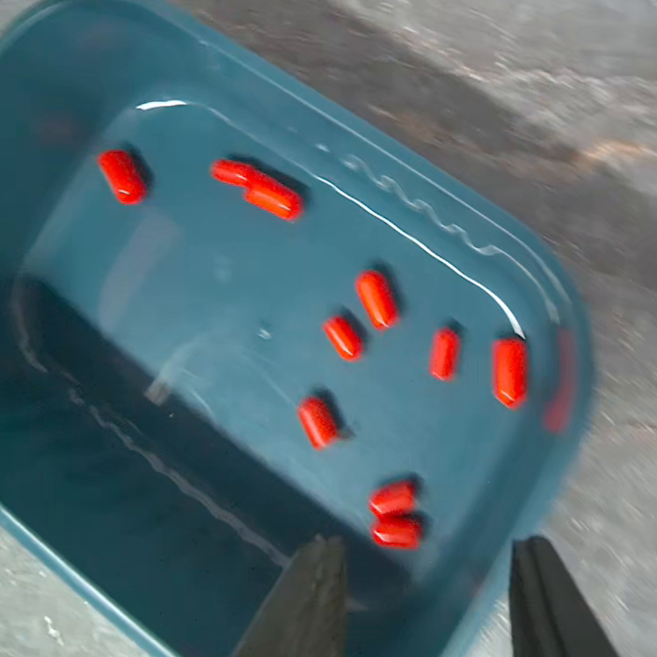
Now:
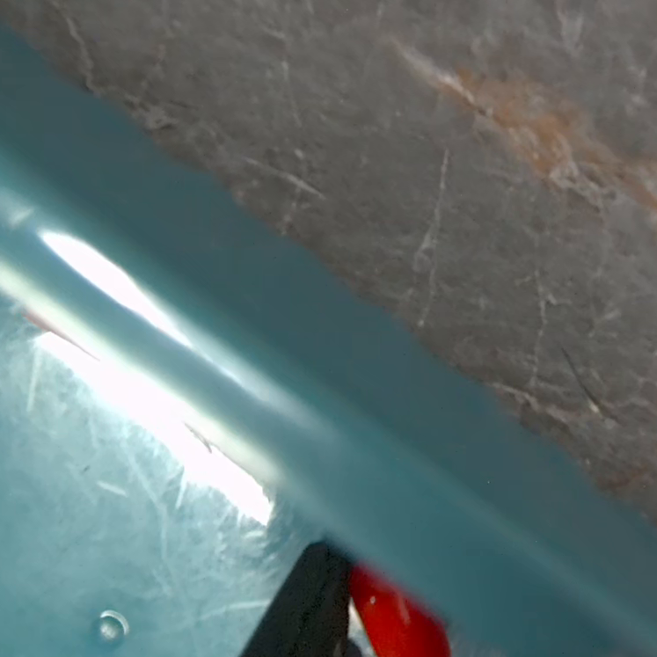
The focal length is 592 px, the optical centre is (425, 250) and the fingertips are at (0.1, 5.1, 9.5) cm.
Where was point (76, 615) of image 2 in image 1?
[251, 328]
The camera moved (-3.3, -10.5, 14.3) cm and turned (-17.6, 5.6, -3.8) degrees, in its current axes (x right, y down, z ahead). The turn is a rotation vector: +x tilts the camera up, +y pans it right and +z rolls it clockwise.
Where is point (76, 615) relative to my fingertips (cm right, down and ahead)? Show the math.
Same point in image 1: (251, 328)
Lens distortion: small
With the camera's turn undone = (251, 328) rotated by (17.6, -5.6, 3.8) degrees = (185, 130)
Shift in y = 130 - 615 = -485 px
Pixels from centre = 130 - 250 = -120 px
Depth = (focal length · move down - pixels from centre · move ahead) / shift = (592 · (-10.5) - (-120) · 14.3) / (-485) = (-6216 - (-1716)) / (-485) = -4500 / (-485) = 9.3 cm
Right of the camera ≈ -5.5 cm
Down from the camera ≈ 5.3 cm
From the fingertips = (right, down, depth) - fingertips = (-5.5, 5.3, 9.3) - (0.1, 5.1, 9.5) = (-5.6, 0.2, -0.2) cm
Would the fingertips close on that exact spot? no
